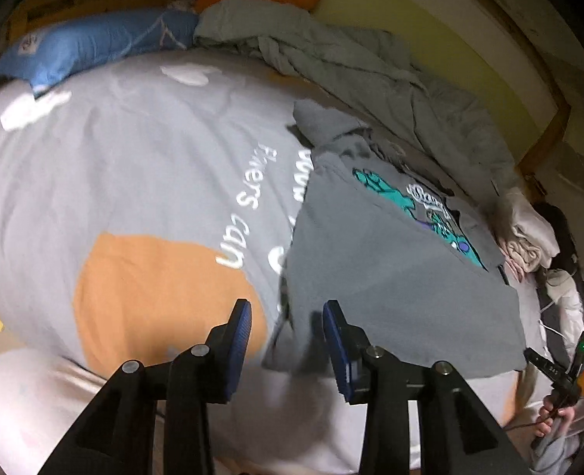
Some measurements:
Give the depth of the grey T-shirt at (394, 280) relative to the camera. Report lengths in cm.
18.7 centimetres
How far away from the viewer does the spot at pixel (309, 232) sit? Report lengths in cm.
18.4 centimetres
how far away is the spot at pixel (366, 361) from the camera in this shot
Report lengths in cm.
7.2 centimetres
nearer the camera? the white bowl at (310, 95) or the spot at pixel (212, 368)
This photo doesn't show any white bowl.
